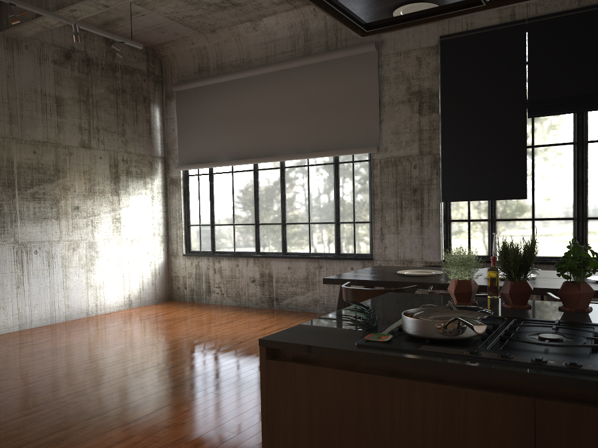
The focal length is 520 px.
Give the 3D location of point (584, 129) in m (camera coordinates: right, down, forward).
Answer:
(3.87, -1.51, 7.00)

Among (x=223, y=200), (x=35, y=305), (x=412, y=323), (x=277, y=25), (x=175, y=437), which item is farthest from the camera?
(x=223, y=200)

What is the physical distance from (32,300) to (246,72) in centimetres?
542

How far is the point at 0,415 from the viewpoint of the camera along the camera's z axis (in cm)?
459

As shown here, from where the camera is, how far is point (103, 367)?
604 centimetres

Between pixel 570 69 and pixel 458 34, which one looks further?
pixel 458 34

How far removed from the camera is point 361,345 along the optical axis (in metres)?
1.68

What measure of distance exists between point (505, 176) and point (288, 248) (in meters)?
3.97

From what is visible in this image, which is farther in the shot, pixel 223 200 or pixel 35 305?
pixel 223 200

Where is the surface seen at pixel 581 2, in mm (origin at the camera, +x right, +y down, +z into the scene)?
(3763, -3169, 6884)

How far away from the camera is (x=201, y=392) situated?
200 inches

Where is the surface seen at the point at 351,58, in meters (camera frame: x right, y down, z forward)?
(0.87, -3.03, 8.60)

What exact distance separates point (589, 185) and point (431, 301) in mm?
5666

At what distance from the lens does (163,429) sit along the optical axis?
419cm

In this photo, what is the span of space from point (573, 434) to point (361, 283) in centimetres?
433

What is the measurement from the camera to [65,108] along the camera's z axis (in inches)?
352

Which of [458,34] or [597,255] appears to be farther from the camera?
[458,34]

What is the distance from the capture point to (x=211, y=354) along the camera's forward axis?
255 inches

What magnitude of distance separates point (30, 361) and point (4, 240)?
2.60m

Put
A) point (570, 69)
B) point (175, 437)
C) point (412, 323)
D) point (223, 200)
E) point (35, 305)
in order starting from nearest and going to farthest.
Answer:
1. point (412, 323)
2. point (175, 437)
3. point (570, 69)
4. point (35, 305)
5. point (223, 200)

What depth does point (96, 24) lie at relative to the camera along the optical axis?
931cm

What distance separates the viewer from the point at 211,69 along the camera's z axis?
10.2m

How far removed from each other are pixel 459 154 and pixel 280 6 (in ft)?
12.8
